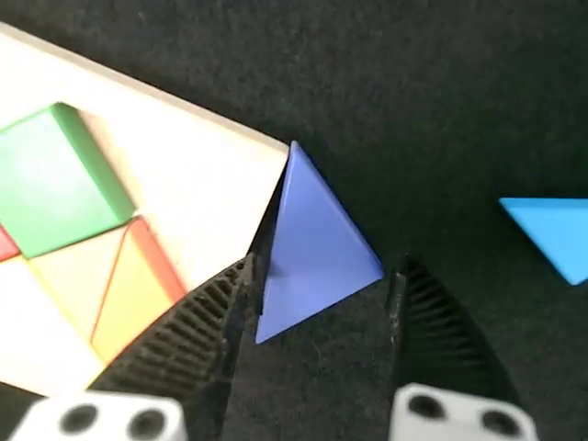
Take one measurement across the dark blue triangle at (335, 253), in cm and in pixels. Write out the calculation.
Physical size ≈ 3.4 cm
Edges: (273, 242), (379, 261)
Size in the image = sqrt((379 - 273)^2 + (261 - 242)^2) = 108 px
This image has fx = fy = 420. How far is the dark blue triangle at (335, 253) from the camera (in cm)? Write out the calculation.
Distance from the camera = focal length * physical size / size in the image = 420 * 3.4 / 108 = 13.2 cm
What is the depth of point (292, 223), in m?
0.12
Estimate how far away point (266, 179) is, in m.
0.12
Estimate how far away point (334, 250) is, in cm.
12.8
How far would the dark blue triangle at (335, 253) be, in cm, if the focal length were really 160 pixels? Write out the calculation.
Distance from the camera = focal length * physical size / size in the image = 160 * 3.4 / 108 = 5.0 cm
